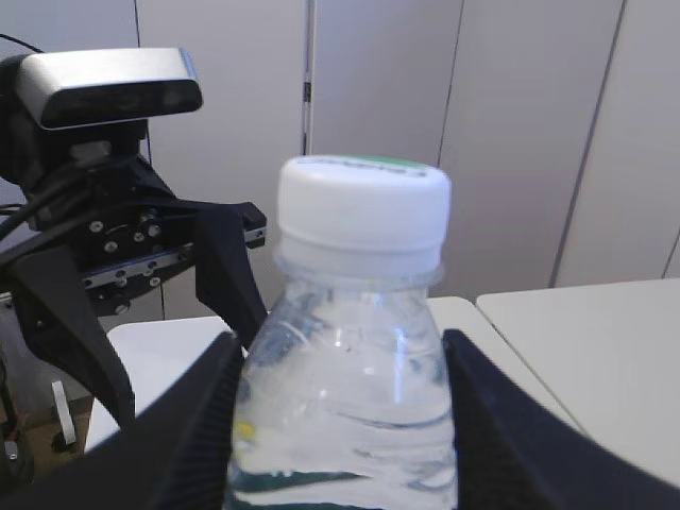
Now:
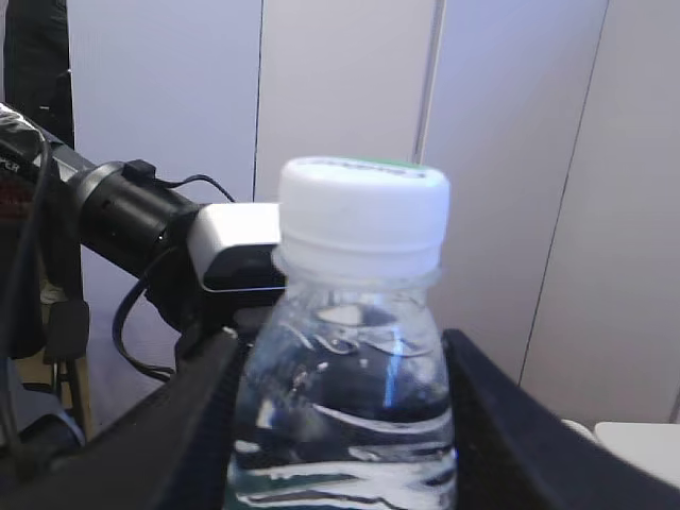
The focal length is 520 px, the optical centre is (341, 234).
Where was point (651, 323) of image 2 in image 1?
[528, 212]
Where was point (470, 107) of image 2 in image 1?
[355, 17]
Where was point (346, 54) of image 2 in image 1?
out of view
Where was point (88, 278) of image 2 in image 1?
out of view
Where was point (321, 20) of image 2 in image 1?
out of view
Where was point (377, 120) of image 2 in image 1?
[264, 34]
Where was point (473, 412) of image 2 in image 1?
on the gripper
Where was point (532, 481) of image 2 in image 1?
on the gripper
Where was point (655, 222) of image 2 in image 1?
[527, 120]
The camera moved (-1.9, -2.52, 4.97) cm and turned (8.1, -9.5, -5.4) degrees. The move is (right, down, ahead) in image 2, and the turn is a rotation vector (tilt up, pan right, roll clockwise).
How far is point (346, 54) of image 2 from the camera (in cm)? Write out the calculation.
Same point in image 1: out of view, so can't triangulate
Estimated depth: about 119.8 cm
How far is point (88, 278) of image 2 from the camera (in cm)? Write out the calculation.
Same point in image 1: out of view, so can't triangulate
Estimated depth: about 122.0 cm
